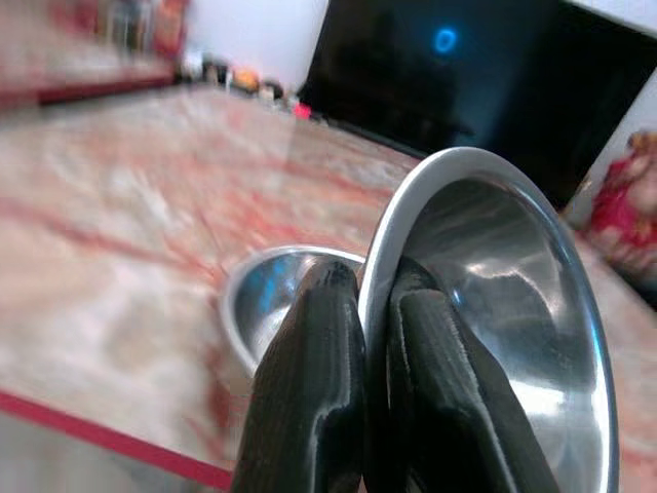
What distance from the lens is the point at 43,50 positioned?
2.653ft

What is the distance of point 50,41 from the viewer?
0.86m

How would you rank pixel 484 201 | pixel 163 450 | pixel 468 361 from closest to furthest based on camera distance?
pixel 468 361 < pixel 484 201 < pixel 163 450

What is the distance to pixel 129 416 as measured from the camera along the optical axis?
21.8cm

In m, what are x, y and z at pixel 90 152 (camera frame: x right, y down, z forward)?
(-0.275, -0.108, 0.475)

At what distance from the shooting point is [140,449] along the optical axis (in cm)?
21.5

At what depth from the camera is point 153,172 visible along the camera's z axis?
486 millimetres

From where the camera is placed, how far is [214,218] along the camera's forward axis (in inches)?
17.41

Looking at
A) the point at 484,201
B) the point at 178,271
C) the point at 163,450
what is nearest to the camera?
the point at 484,201

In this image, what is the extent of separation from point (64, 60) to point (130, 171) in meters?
0.52

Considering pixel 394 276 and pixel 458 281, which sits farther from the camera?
pixel 458 281

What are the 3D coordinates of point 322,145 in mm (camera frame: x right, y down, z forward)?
(-15, -208, 853)

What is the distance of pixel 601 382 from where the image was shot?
14.8cm

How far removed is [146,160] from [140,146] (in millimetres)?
49

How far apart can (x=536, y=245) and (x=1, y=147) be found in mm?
496

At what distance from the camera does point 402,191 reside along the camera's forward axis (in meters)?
0.09

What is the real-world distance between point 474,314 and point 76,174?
0.42 meters

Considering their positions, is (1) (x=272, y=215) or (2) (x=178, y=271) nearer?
(2) (x=178, y=271)

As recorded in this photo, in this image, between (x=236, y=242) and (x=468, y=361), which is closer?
(x=468, y=361)

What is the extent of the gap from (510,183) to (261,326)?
0.662ft

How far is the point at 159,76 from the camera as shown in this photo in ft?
3.11

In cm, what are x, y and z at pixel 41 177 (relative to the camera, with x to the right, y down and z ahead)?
(-27.9, -6.7, 39.9)

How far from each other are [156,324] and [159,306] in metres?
0.02
